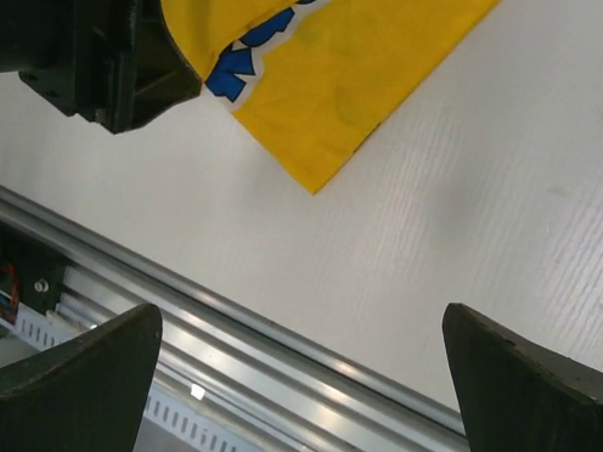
> In the actual world, the spot at pixel (530, 378) is how far from the spot at pixel (321, 282)? No need to be exact.
Around 28 centimetres.
> What's the distance from my viewpoint to the spot at pixel (468, 344)? No need to be exact.
Around 12 centimetres.
> Determine whether the spot at pixel (591, 213) is positioned farther from the camera than the spot at pixel (83, 350). Answer yes or no.
Yes.
> Depth of the spot at pixel (547, 434) from the viewer? No need to be exact.
Around 8 centimetres.
> What is the distance between the camera and the spot at pixel (321, 291)? No need to be exact.
Around 37 centimetres.
> Which one's further back, the spot at pixel (321, 282) or the spot at pixel (530, 378)?
The spot at pixel (321, 282).
> In the actual world, the spot at pixel (321, 291) is how far from the spot at pixel (468, 344)? No need to be exact.
Around 25 centimetres.
